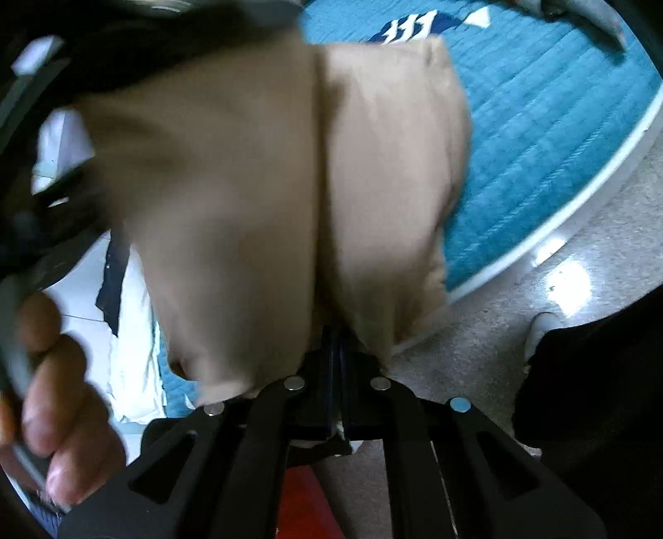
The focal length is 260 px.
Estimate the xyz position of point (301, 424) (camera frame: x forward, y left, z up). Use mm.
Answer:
(65, 8, -43)

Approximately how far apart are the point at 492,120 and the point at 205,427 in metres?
0.213

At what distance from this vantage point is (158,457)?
42 mm

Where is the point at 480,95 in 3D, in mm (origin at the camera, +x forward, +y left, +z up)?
(122, -104, 123)

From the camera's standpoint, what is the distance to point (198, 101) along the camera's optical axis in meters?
0.068

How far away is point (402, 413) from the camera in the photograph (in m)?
0.062

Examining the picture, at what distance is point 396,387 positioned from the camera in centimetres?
7.5

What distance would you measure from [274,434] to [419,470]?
0.121 ft

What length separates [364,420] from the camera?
6.6 cm

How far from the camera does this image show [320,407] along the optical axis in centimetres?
7.0

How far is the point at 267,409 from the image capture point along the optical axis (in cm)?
6.3

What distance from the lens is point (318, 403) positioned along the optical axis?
0.072 metres

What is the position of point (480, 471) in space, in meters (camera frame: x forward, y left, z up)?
(0.040, -0.036, -0.047)

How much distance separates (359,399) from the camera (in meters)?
0.073
